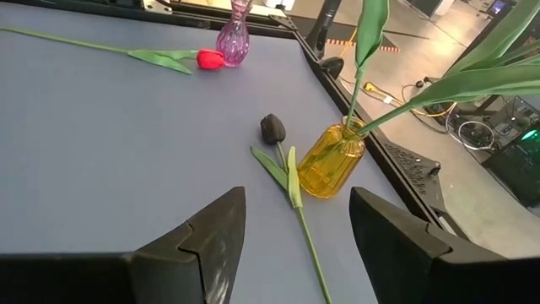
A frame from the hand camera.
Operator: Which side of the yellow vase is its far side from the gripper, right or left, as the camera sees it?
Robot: right
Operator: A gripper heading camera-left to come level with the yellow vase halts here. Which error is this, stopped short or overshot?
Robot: overshot
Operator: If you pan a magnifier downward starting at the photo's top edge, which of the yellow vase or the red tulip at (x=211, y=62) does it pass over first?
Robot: the red tulip
